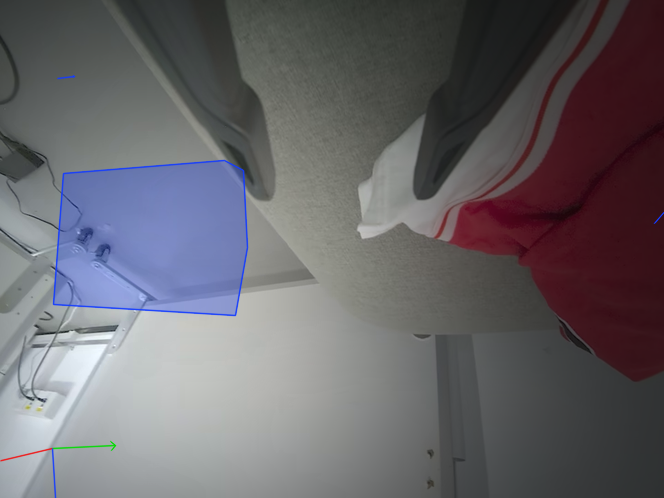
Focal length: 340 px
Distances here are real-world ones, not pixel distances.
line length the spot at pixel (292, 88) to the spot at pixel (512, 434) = 46.7cm.
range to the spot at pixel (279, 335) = 76.4cm.
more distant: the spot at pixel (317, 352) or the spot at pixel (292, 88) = The spot at pixel (317, 352).
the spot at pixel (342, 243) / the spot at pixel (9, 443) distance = 163.8cm.
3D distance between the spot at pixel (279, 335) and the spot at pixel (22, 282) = 76.6cm.
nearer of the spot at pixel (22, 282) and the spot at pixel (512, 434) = The spot at pixel (512, 434).
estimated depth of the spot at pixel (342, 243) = 28.7cm.
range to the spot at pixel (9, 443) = 122.2cm.
